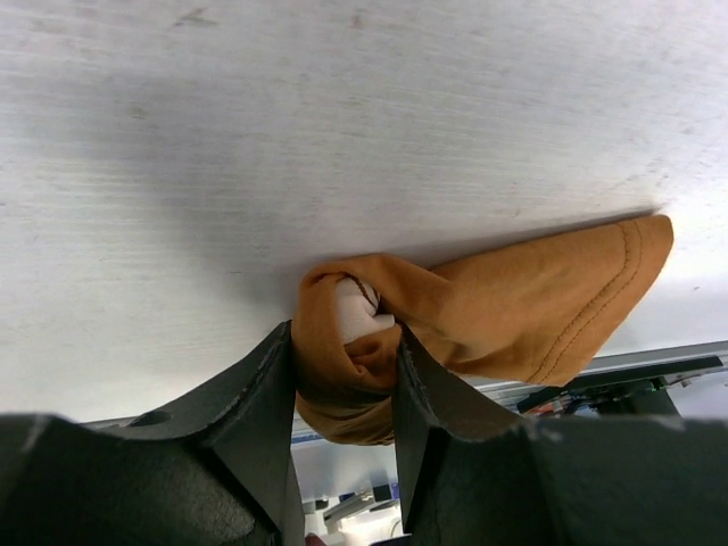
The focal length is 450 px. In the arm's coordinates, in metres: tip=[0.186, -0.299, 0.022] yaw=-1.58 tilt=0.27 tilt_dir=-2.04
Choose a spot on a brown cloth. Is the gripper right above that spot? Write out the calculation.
Brown cloth: at (524, 312)
Going straight down, the gripper lands at: (346, 329)
Error right in the image ≈ 0.061 m
Error up in the image ≈ -0.001 m
Image right, in the arm's axes = (cos(yaw), sin(yaw)) = (cos(-1.58), sin(-1.58)) = (-0.009, -1.000)
Image up, in the arm's axes = (-sin(yaw), cos(yaw)) = (1.000, -0.009)
Move = error right * image right + error up * image up = 0.061 * (-0.009, -1.000) + (-0.001) * (1.000, -0.009) = (-0.002, -0.061) m
New position = tip + move = (0.186, -0.299) + (-0.002, -0.061) = (0.184, -0.360) m
Distance to move = sqrt((-0.002)^2 + (-0.061)^2) = 0.061 m
Lined up (within 0.02 m)? 0.061 >= 0.02, so no
